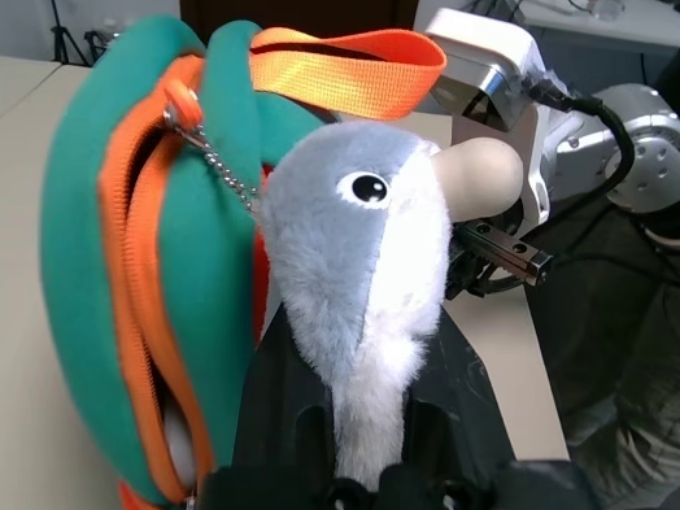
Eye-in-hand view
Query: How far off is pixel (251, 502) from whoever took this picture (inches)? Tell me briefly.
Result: Maybe 2.4in.
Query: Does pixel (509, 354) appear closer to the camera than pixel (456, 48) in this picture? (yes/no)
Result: no
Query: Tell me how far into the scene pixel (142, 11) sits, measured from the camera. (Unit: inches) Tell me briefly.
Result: I'd estimate 84.3in.
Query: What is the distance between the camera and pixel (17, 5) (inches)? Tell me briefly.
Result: I'd say 78.3in.
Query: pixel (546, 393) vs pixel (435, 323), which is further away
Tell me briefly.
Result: Pixel (546, 393), it's more distant.
